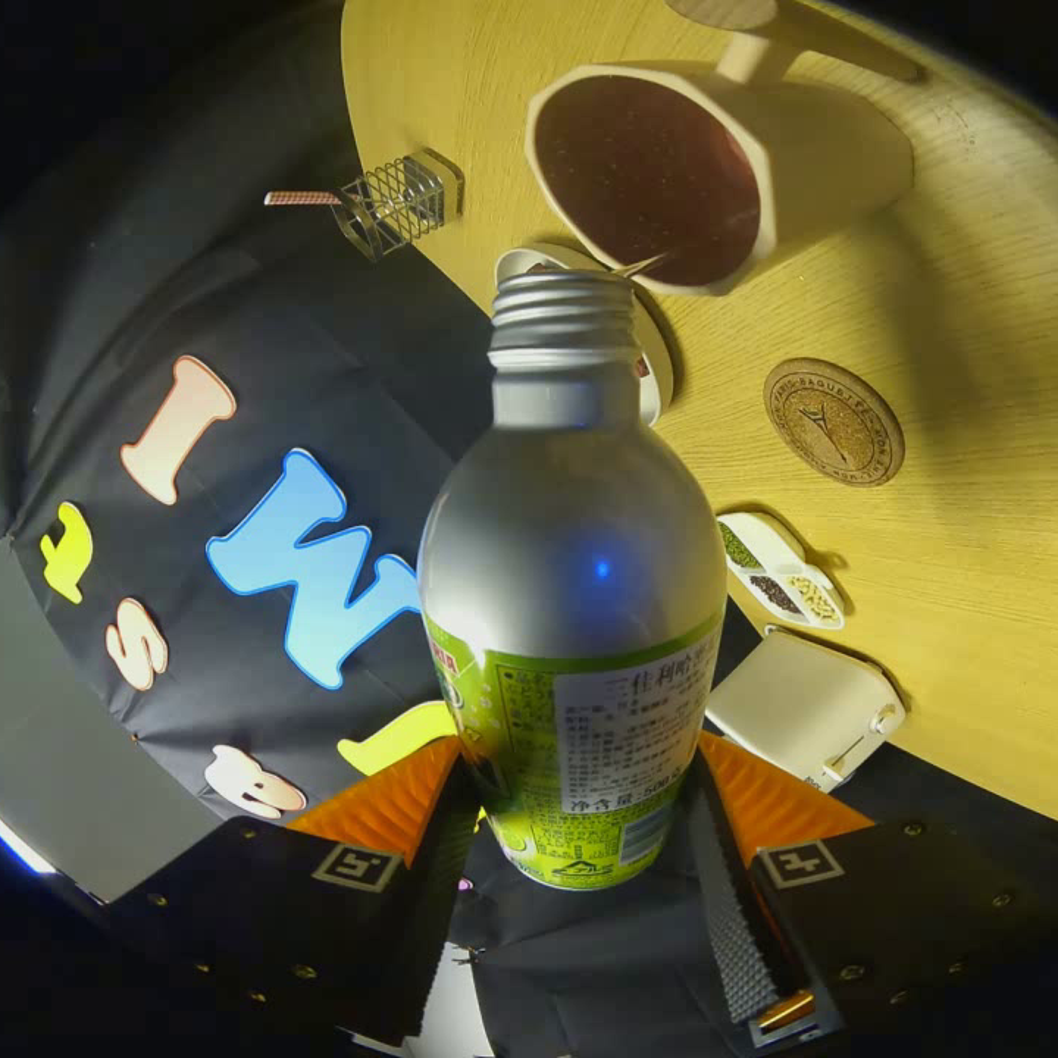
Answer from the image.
the bottle - width: 5.6 cm
